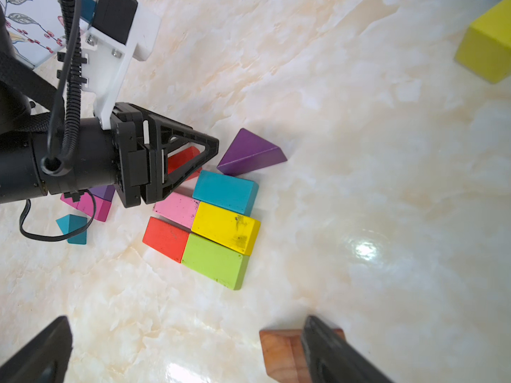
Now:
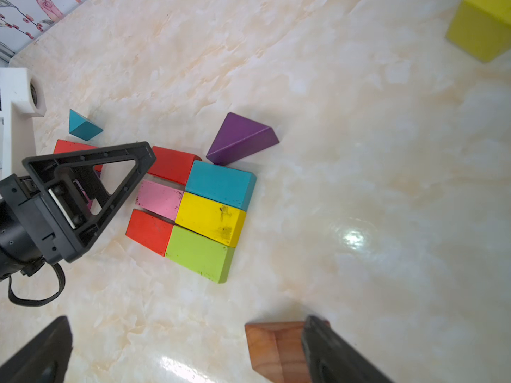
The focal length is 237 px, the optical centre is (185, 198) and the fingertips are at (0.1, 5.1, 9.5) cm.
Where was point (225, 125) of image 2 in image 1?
[236, 141]
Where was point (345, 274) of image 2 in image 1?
[359, 284]
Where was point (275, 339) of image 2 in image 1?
[290, 345]
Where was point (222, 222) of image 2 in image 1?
[237, 231]
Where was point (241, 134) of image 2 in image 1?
[250, 150]
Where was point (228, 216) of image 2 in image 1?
[244, 226]
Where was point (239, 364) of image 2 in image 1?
[253, 370]
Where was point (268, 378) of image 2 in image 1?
out of view
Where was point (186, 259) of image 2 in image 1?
[202, 266]
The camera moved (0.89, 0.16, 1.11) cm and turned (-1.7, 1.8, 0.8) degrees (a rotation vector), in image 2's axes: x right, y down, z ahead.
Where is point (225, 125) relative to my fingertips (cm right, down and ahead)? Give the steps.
Same point in image 1: (236, 141)
Lens distortion: small
With the camera's turn undone = (236, 141) rotated by (1.7, -1.8, -0.8) degrees = (228, 133)
Shift in y = 133 - 125 = 8 px, too small to triangulate
Depth ≈ 20.2 cm
Right of the camera ≈ 3.4 cm
Down from the camera ≈ -5.8 cm
From the fingertips = (right, down, depth) - fingertips = (3.4, -5.8, 20.2) - (0.1, 5.1, 9.5) = (3.3, -10.9, 10.7) cm
Is that point where the fingertips would close? no
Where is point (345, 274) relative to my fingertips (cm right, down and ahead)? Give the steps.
Same point in image 1: (359, 284)
Lens distortion: small
With the camera's turn undone = (359, 284) rotated by (1.7, -1.8, -0.8) degrees = (347, 272)
Shift in x = 347 - 345 = 2 px, too small to triangulate
Depth ≈ 16.1 cm
Right of the camera ≈ 10.9 cm
Down from the camera ≈ 4.8 cm
From the fingertips = (right, down, depth) - fingertips = (10.9, 4.8, 16.1) - (0.1, 5.1, 9.5) = (10.8, -0.3, 6.6) cm
Is that point where the fingertips would close? no
